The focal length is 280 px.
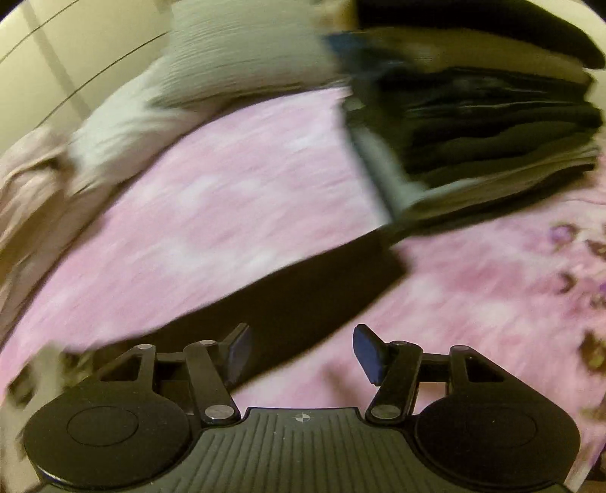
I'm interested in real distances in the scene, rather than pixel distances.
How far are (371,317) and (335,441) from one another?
177 mm

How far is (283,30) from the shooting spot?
38.6cm

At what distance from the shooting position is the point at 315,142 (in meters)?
0.355

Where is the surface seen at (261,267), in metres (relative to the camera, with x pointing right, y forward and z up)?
(-0.043, 0.270, -0.003)

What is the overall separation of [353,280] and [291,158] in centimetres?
19.6

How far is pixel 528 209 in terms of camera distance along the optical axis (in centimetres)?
22.3

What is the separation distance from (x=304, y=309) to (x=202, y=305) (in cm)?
10.5

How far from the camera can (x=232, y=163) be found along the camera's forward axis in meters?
0.376

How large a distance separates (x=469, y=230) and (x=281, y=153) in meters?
0.255

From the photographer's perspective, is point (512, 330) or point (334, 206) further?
point (334, 206)

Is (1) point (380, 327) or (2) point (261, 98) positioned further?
(2) point (261, 98)

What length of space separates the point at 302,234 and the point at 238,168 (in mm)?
162

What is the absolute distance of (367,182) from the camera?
28.9cm

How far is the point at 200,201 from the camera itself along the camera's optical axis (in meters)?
0.348

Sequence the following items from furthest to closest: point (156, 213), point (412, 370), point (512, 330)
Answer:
point (156, 213) → point (512, 330) → point (412, 370)

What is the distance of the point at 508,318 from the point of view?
18.8 cm

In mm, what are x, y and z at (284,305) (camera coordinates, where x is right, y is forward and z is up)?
(-18, 240, -35)

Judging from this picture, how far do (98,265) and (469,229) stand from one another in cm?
48.5

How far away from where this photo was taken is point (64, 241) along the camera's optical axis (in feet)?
1.201

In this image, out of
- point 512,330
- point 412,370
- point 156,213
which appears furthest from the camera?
point 156,213

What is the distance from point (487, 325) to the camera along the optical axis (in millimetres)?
190

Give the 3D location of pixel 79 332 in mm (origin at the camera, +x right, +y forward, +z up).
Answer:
(-314, 288, -95)

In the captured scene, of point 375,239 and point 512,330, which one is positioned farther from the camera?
point 375,239
